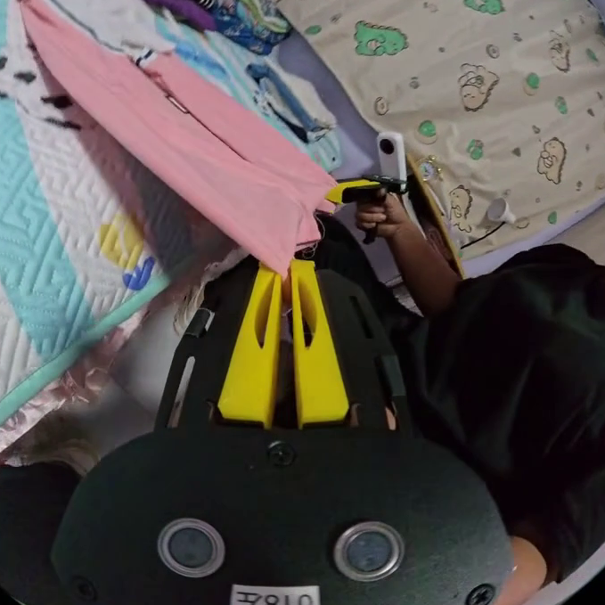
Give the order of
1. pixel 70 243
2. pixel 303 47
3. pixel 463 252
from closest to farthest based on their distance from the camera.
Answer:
1. pixel 70 243
2. pixel 303 47
3. pixel 463 252

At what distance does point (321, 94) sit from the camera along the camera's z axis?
1112 mm

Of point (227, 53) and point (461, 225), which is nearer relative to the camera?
point (227, 53)

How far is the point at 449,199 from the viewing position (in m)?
1.184

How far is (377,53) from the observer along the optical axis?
0.849 m

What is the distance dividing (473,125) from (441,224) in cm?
64.5

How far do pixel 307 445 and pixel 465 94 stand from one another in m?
1.592

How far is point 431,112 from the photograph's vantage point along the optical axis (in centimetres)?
98.2

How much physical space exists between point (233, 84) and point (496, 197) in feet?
4.828

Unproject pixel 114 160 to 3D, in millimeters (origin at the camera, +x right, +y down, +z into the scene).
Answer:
(-244, -173, 233)

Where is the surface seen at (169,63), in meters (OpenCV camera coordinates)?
(-0.291, -0.511, 0.337)

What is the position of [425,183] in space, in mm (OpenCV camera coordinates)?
(550, -498, 953)

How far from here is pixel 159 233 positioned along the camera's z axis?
312 mm

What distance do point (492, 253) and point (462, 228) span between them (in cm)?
34.7

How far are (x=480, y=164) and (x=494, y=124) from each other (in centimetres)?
24.7

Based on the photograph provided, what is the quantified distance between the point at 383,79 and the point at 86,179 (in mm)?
1421

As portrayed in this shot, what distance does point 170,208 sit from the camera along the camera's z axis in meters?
0.325

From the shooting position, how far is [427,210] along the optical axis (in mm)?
1035

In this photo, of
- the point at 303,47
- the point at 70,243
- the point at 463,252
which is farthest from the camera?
the point at 463,252

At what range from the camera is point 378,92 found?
0.990m

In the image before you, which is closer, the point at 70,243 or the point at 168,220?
the point at 70,243

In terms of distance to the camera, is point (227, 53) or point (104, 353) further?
point (227, 53)

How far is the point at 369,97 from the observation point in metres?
1.020
